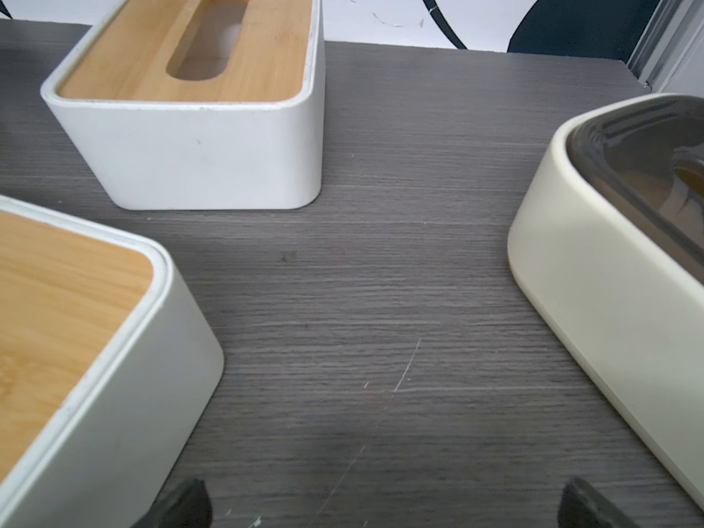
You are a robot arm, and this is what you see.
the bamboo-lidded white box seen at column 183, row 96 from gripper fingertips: 18.2 cm
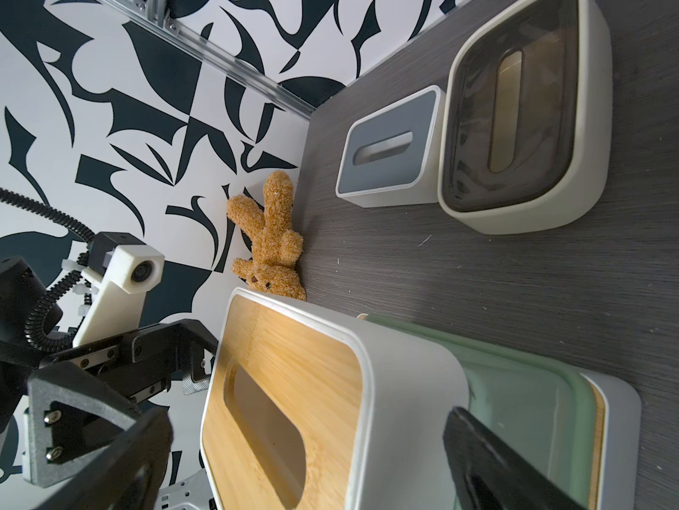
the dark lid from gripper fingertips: 30.6 cm
